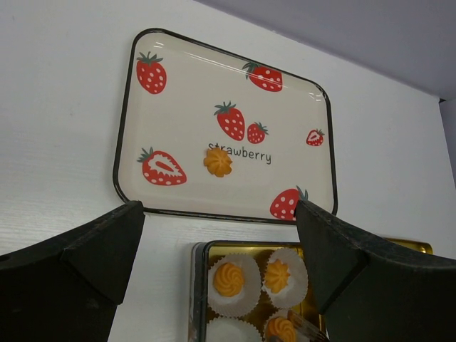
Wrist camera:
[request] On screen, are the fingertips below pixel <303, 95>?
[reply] Yes.
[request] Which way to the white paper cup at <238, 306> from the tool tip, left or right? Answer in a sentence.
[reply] Aligning the TCP with the white paper cup at <238, 306> requires a shift to the right.
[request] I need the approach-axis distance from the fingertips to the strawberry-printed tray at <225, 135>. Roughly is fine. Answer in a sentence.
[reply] Counting only the direction the gripper points, the strawberry-printed tray at <225, 135> is ahead of the jaw tips by 9 inches.
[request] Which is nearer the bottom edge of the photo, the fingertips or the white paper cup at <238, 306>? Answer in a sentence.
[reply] The white paper cup at <238, 306> is closer to the bottom edge than the fingertips.
